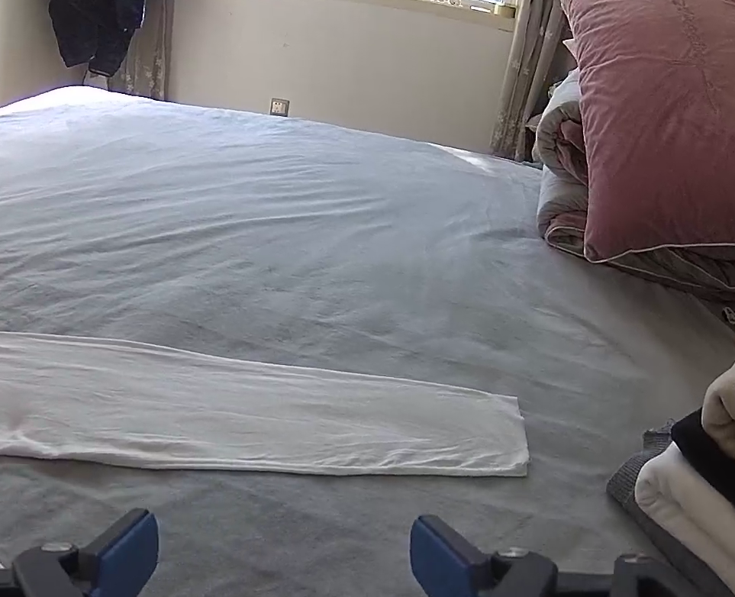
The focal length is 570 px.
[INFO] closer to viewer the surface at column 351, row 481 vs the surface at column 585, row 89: The surface at column 351, row 481
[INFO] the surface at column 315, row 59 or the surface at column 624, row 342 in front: The surface at column 624, row 342
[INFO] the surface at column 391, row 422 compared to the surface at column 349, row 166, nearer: The surface at column 391, row 422
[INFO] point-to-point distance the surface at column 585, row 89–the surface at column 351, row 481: 77.0 centimetres
